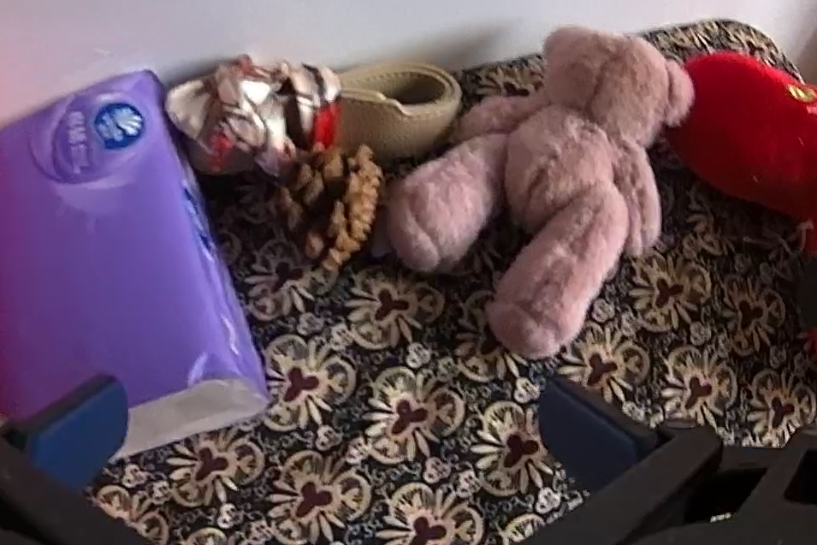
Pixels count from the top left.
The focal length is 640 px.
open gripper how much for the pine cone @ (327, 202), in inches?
about 1.6 in

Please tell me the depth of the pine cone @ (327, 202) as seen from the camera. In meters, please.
about 0.255 m

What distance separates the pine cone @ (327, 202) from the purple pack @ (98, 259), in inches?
about 3.6 in

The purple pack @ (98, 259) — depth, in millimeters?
about 225 mm

